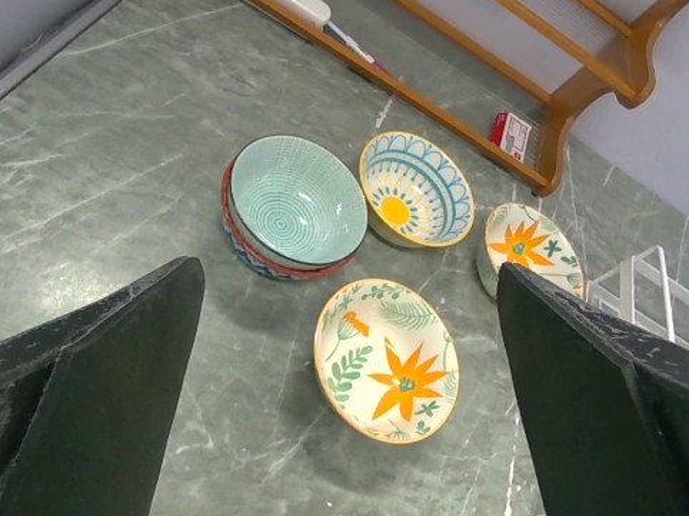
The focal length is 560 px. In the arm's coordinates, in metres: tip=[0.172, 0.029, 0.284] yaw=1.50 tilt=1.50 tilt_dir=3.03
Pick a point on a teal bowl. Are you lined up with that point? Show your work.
Teal bowl: at (299, 199)
Going straight down, the gripper lands at: (142, 457)
Offset right in the image: about 0.071 m
Offset up in the image: about 0.192 m
Image right, in the arm's axes = (cos(yaw), sin(yaw)) = (cos(1.50), sin(1.50)) = (0.071, 0.997)
Image up, in the arm's axes = (-sin(yaw), cos(yaw)) = (-0.997, 0.071)
Move = offset right * image right + offset up * image up = 0.071 * (0.071, 0.997) + 0.192 * (-0.997, 0.071) = (-0.186, 0.084) m
Target = tip + move = (0.172, 0.029) + (-0.186, 0.084) = (-0.014, 0.113) m
Length of the move = sqrt((-0.186)^2 + 0.084^2) = 0.204 m
Lined up (within 0.02 m)? 0.204 >= 0.02, so no
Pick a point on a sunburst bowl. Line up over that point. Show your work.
Sunburst bowl: at (416, 189)
Going straight down, the gripper lands at: (142, 457)
Offset right in the image: about 0.204 m
Offset up in the image: about 0.268 m
Image right, in the arm's axes = (cos(yaw), sin(yaw)) = (cos(1.50), sin(1.50)) = (0.071, 0.997)
Image up, in the arm's axes = (-sin(yaw), cos(yaw)) = (-0.997, 0.071)
Move = offset right * image right + offset up * image up = 0.204 * (0.071, 0.997) + 0.268 * (-0.997, 0.071) = (-0.253, 0.222) m
Target = tip + move = (0.172, 0.029) + (-0.253, 0.222) = (-0.081, 0.251) m
Length of the move = sqrt((-0.253)^2 + 0.222^2) = 0.337 m
Lined up to begin with (within 0.02 m)? 0.337 >= 0.02, so no
